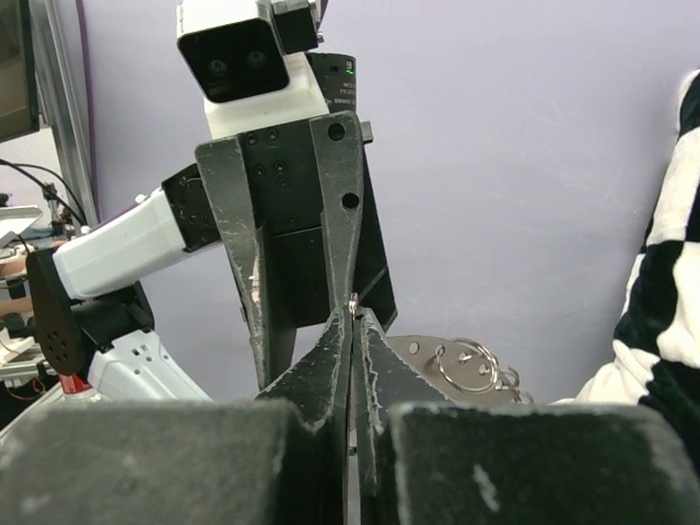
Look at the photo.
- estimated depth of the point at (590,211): 71.2 centimeters.
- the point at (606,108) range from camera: 68.1 centimeters.
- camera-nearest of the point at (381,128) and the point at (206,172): The point at (206,172).
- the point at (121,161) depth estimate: 67.1 centimeters.
